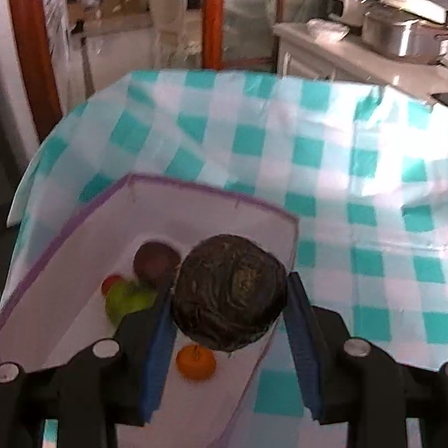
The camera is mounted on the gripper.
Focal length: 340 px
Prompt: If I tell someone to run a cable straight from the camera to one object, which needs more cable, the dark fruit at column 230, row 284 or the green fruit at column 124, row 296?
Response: The green fruit.

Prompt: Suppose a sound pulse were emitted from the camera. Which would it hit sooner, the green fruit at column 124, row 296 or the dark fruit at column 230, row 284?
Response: The dark fruit.

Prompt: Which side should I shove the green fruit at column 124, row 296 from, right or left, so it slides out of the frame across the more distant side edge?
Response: Left.

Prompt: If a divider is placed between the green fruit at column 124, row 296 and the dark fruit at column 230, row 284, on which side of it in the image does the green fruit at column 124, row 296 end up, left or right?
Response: Left.

